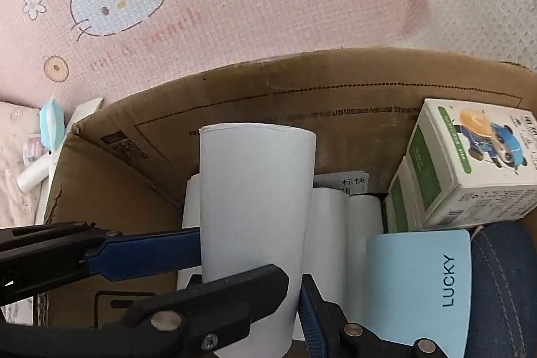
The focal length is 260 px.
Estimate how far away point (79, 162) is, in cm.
13.2
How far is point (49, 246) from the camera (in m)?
0.080
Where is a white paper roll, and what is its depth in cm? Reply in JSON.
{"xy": [257, 170], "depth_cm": 8.9}
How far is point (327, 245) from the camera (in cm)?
16.4
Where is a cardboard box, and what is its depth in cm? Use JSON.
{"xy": [127, 162], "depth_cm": 15.9}
